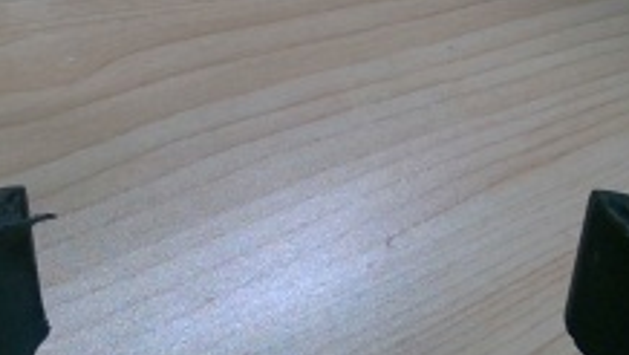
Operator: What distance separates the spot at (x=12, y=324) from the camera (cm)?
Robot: 9 cm.
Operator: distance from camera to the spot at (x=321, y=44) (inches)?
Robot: 8 in.
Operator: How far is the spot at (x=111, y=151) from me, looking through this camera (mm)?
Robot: 147 mm.
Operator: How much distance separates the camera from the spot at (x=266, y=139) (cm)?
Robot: 17 cm.
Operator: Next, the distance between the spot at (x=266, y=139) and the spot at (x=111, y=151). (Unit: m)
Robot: 0.04 m.
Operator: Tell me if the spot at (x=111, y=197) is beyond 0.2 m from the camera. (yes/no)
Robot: No.
